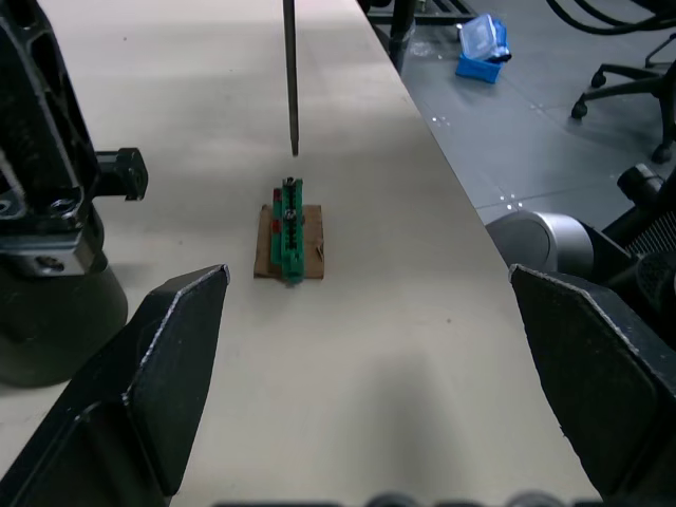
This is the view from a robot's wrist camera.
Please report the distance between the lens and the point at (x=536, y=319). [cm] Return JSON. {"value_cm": 8.9}
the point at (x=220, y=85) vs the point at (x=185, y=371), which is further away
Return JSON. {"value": "point at (x=220, y=85)"}
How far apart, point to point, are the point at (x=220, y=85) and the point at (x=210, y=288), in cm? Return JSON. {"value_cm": 20.6}
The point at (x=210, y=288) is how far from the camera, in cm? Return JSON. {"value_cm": 8.8}
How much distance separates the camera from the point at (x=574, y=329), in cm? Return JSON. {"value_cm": 7.5}
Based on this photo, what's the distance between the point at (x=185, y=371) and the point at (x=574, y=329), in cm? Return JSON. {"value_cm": 7.0}
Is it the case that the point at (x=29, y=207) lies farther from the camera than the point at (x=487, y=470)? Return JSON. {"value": false}
